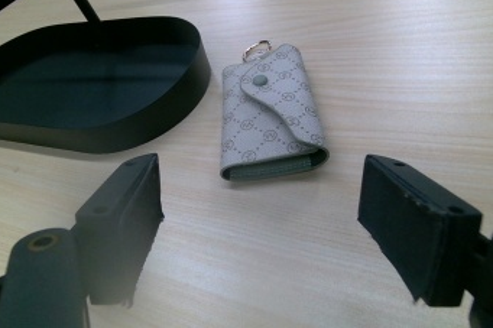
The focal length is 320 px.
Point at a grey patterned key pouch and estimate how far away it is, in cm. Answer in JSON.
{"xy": [272, 129], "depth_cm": 19.3}
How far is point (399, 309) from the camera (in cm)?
13.6
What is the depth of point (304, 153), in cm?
18.1
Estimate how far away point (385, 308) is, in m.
0.138
